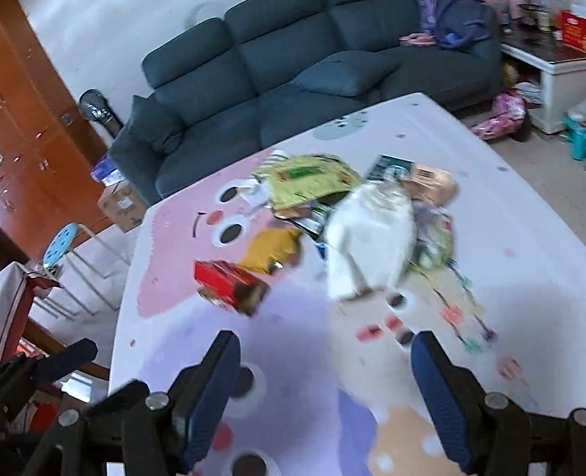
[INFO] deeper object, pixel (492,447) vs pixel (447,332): pixel (447,332)
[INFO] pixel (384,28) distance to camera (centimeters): 151.5
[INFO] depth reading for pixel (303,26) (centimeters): 156.8
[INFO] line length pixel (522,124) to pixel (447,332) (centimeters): 142.6
